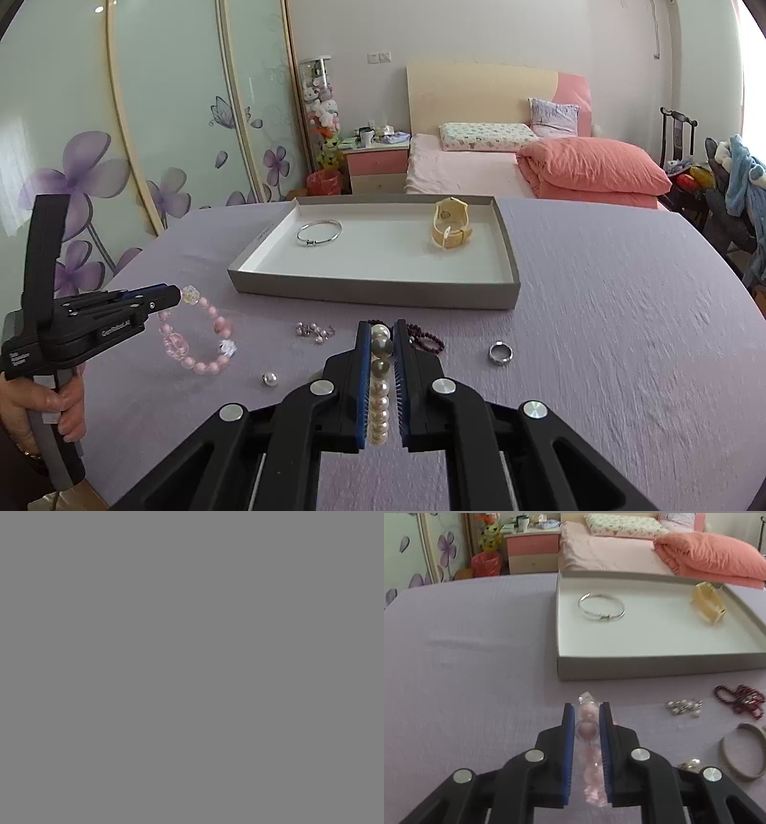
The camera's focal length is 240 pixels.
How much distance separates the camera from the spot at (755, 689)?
Roughly 23.4 centimetres
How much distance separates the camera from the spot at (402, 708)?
Roughly 21.1 centimetres
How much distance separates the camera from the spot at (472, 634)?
Roughly 29.8 centimetres
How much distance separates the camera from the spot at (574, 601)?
Roughly 35.2 centimetres
